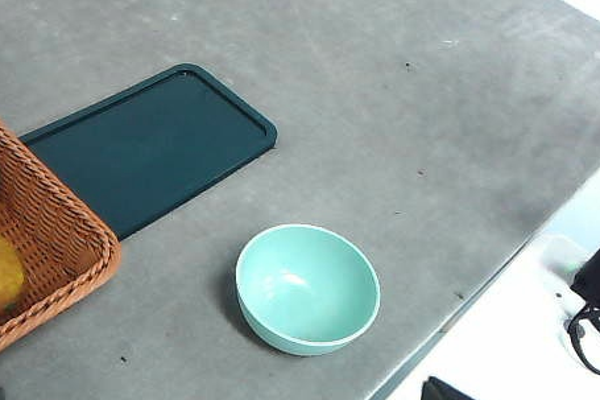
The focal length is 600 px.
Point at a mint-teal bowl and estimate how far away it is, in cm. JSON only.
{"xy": [309, 295], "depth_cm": 54.7}
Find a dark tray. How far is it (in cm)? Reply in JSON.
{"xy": [148, 147], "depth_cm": 63.5}
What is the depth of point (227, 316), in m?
0.525
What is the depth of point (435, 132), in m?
0.710
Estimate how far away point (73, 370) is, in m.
0.477
